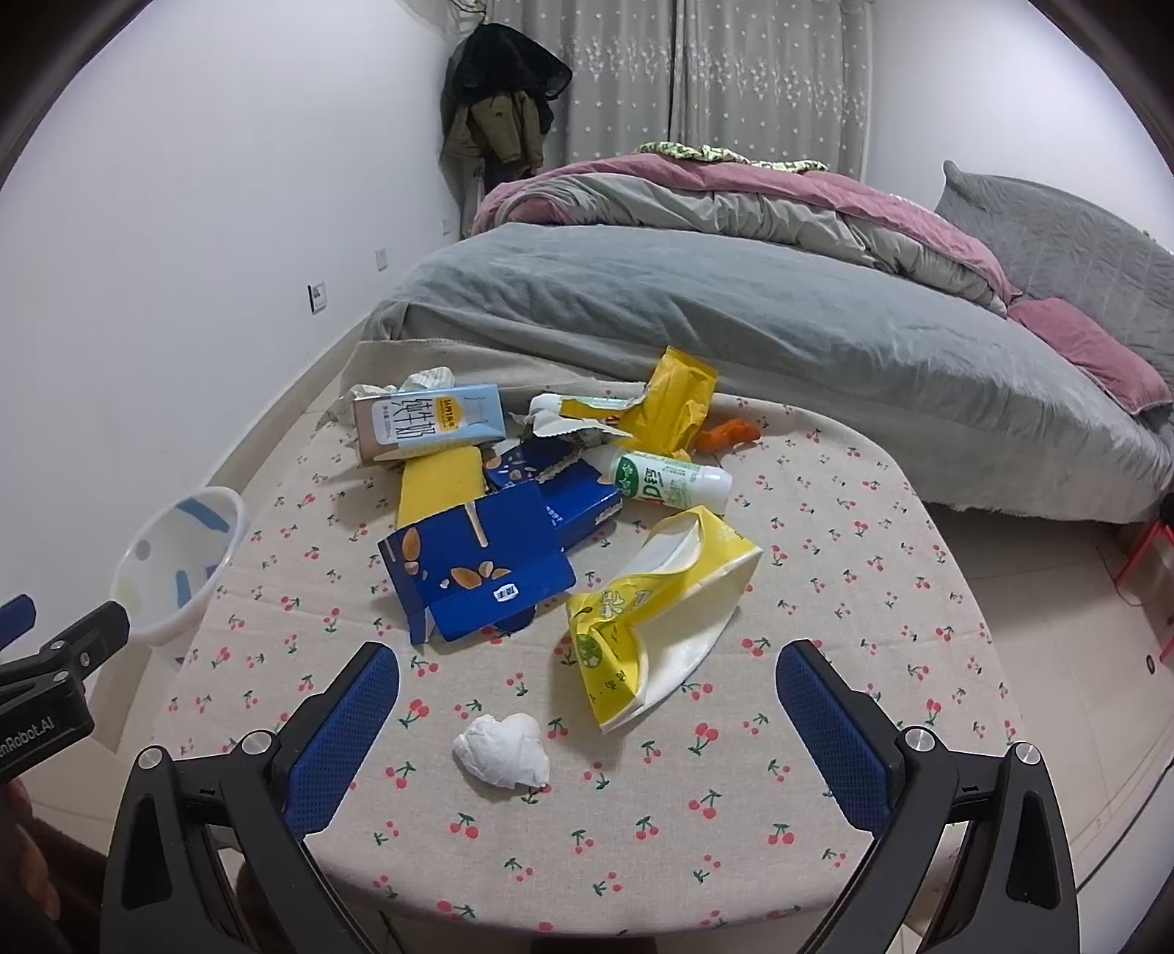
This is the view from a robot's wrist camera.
Q: If the white bottle @ 654,478 and the yellow sponge @ 450,478 swapped places, which way would the yellow sponge @ 450,478 have to move across the image, right or left?
A: Right
Q: If someone meant to list the white bottle @ 654,478 and the yellow sponge @ 450,478 from left to right but mistakenly went right to left, which would they name first, the yellow sponge @ 450,478 or the white bottle @ 654,478?
A: The white bottle
